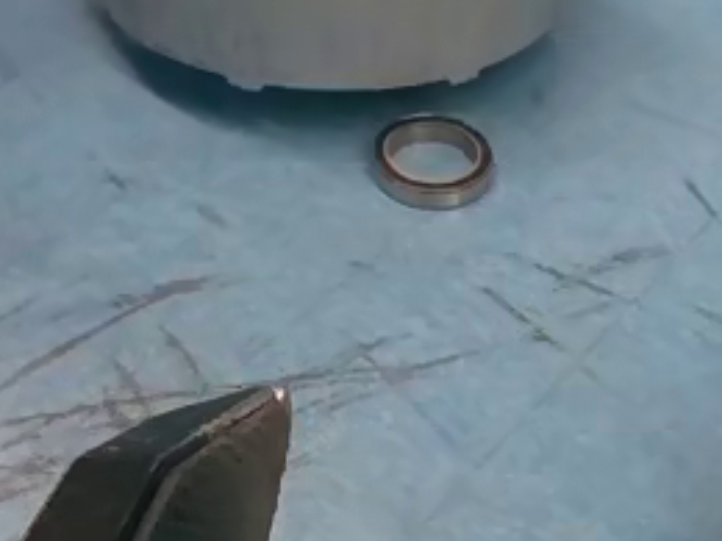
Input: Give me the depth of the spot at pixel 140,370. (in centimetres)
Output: About 15.9 cm from the camera.
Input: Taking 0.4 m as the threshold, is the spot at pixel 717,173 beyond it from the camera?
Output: no
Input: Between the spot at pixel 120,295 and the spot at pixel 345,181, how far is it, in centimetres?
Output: Straight line: 4.3 cm.
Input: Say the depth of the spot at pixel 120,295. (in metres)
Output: Approximately 0.169 m.
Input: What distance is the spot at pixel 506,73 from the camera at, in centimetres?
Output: It's 21.3 cm away.
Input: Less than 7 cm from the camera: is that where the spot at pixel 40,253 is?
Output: no
